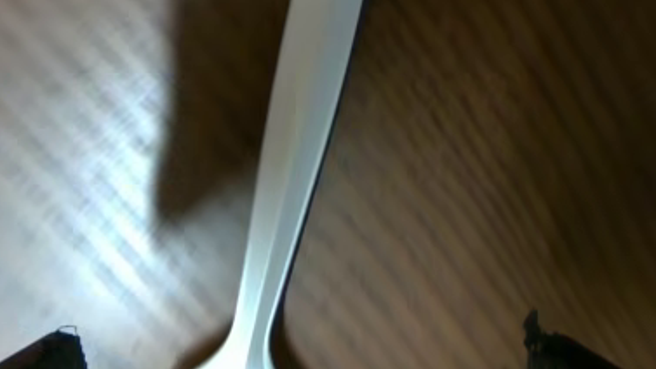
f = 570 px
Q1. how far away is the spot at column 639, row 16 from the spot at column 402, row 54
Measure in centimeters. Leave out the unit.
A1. 4.0

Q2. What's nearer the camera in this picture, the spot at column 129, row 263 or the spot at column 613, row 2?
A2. spot at column 613, row 2

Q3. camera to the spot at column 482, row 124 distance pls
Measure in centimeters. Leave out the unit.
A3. 10.6

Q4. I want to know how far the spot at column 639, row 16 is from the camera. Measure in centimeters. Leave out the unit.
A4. 9.7

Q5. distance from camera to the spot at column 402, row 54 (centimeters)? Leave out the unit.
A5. 10.0

